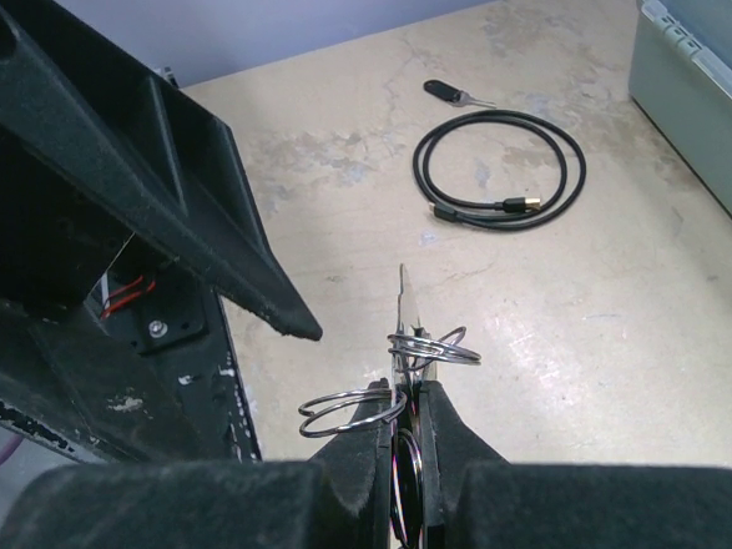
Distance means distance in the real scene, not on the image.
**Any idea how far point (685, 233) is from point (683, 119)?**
It comes to 0.107 m.

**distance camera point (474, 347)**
About 0.400 m.

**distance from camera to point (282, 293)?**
Somewhere near 0.122 m.

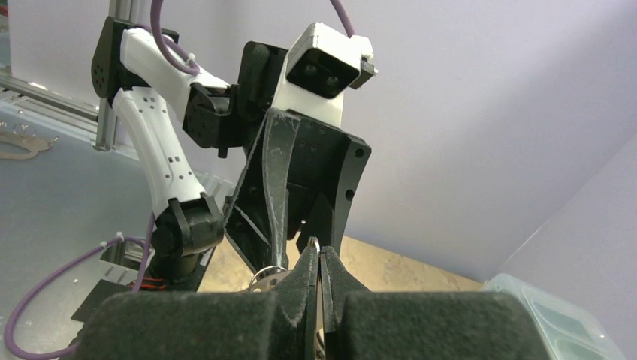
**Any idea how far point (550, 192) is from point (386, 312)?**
It comes to 0.930 m.

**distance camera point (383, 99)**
About 0.676 m.

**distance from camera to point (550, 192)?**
Somewhere near 0.787 m.

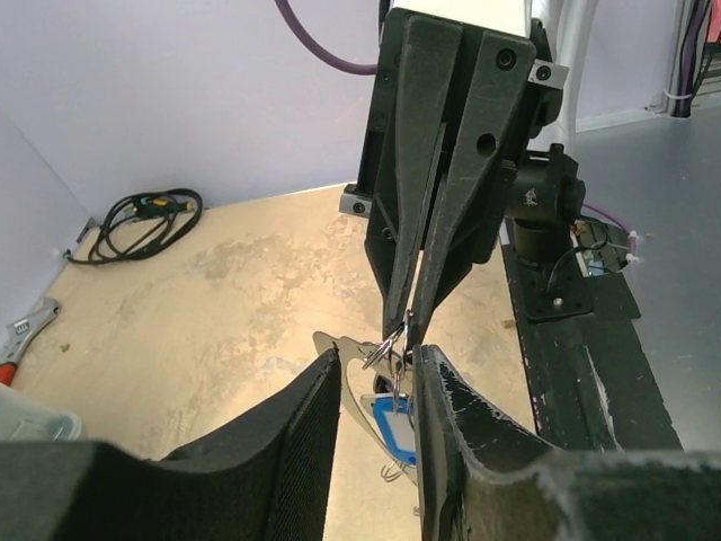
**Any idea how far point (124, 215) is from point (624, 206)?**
It comes to 0.818 m.

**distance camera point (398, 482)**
About 0.427 m.

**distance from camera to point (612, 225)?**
Somewhere near 0.555 m.

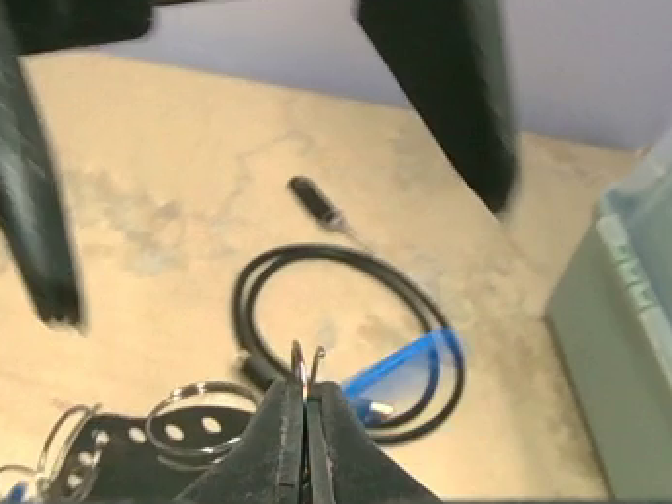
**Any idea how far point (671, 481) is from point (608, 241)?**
It comes to 0.156 m.

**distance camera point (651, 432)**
About 0.506 m.

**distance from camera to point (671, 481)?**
Somewhere near 0.483 m.

